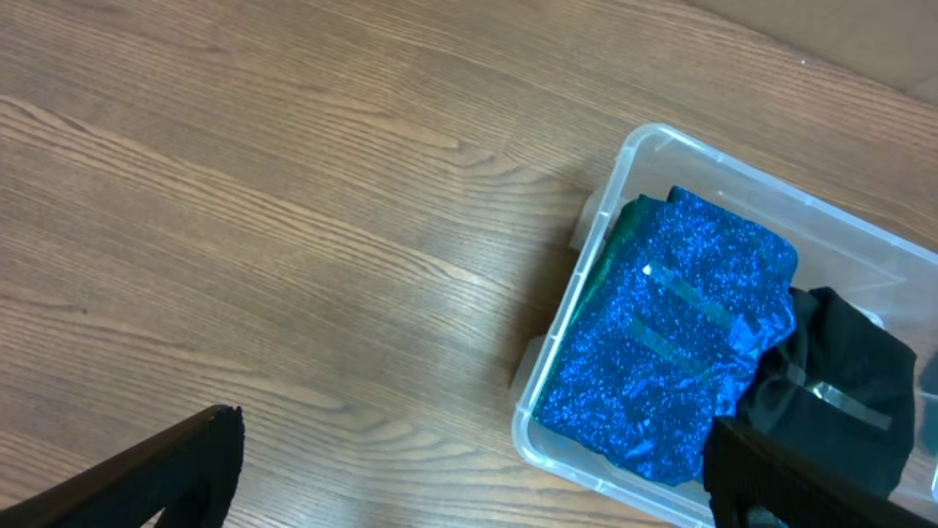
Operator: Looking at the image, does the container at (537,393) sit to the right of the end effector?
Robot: Yes.
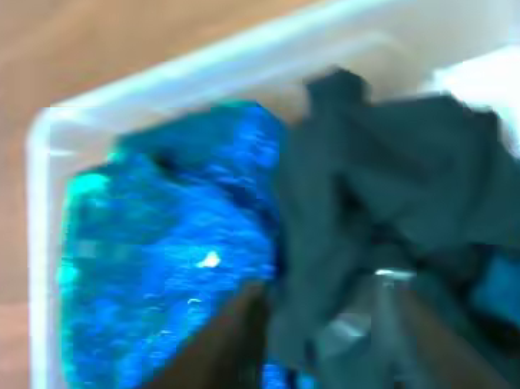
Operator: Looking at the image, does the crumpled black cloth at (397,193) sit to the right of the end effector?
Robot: Yes.
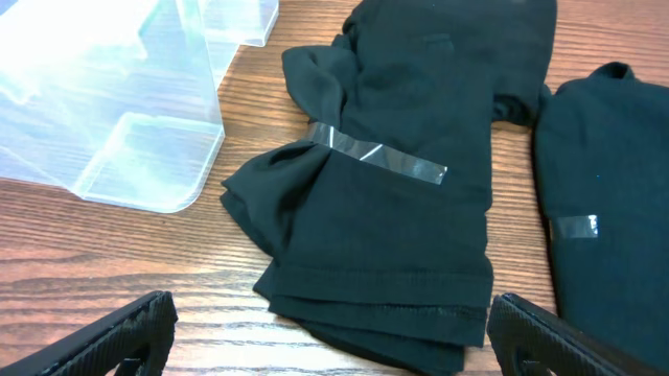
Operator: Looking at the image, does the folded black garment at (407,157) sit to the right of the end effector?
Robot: Yes.
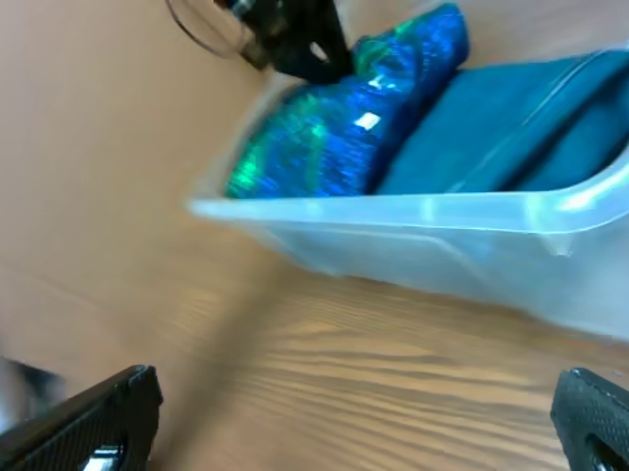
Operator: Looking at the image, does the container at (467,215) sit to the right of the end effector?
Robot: Yes.
